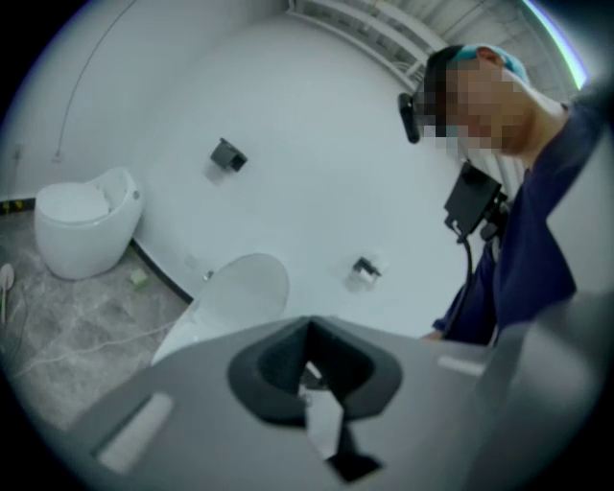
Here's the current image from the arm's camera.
Prompt: what depth is point (397, 219) at
Reply in plain English.
Response: Depth: 93.0 cm.

Prompt: How far away from the viewer does the toilet located at (240, 299) sit? Reply in plain English.
Response: Somewhere near 57.9 cm.

Prompt: Tell me the distance from the viewpoint to point (398, 137). Reply in plain English.
Response: It's about 80.4 cm away.

Prompt: Relative to the camera, is point (428, 275) nearer than point (227, 234)? Answer yes or no.
Response: no

Prompt: Of point (403, 317) and point (385, 129), which is a longer way from the camera? Reply in plain English.
Response: Point (403, 317) is farther.

Prompt: Depth to point (347, 170), please. Reply in plain English.
Response: Point (347, 170) sits about 82.4 cm away.

Prompt: Between the toilet located at (240, 299) and point (227, 234), what's the distance? Reply in plain English.
Response: It's about 44.0 cm.

